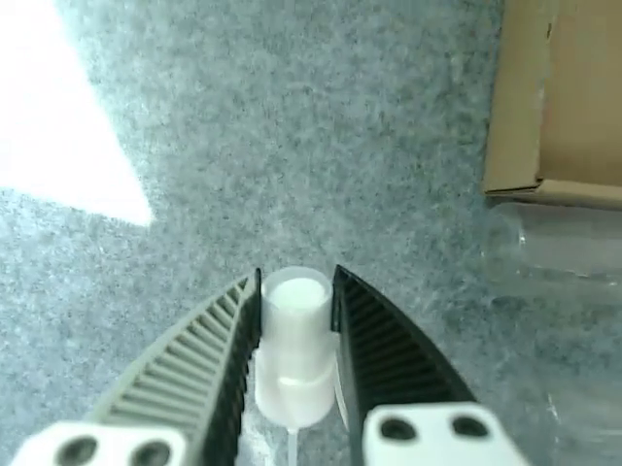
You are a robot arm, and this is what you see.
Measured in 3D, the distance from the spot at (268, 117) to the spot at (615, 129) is 191 mm.
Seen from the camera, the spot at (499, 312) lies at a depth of 223 mm.
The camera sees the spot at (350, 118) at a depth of 245 mm.
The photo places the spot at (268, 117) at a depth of 245 mm.
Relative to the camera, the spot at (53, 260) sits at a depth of 239 mm.
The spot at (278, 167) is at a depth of 242 mm.
